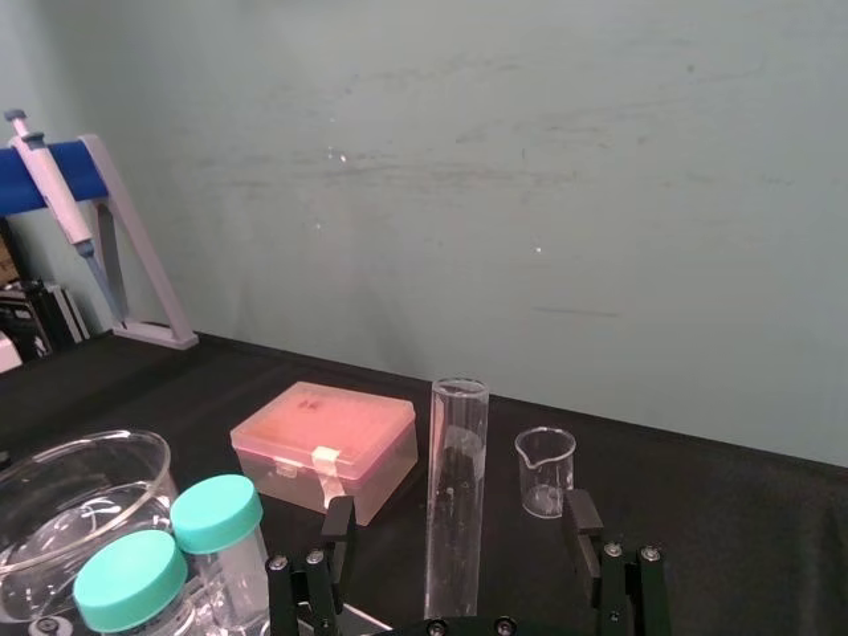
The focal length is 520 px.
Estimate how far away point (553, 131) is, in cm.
65.0
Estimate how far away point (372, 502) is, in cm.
36.6
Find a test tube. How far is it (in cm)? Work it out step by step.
Position in the image: (216, 516)
Opposite edges: (195, 565), (264, 548)
Apparent span = sqrt((264 - 195)^2 + (565 - 548)^2) = 71 px
True span ≈ 2.9 cm
Distance = focal length * true span / apparent span = 520 * 2.9 / 71 = 21.2 cm
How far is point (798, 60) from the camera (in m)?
0.502
